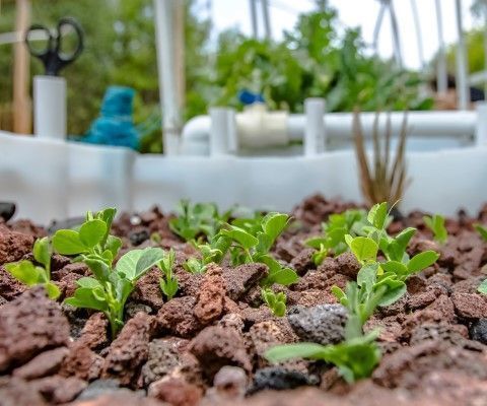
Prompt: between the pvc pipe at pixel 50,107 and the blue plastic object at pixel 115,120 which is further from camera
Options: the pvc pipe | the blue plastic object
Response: the blue plastic object

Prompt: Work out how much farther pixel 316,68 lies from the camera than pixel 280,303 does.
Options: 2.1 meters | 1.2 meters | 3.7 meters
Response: 1.2 meters

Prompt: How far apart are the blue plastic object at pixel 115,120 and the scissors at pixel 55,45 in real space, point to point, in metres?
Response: 0.3 meters.

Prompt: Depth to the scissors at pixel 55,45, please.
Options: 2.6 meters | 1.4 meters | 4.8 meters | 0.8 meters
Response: 1.4 meters

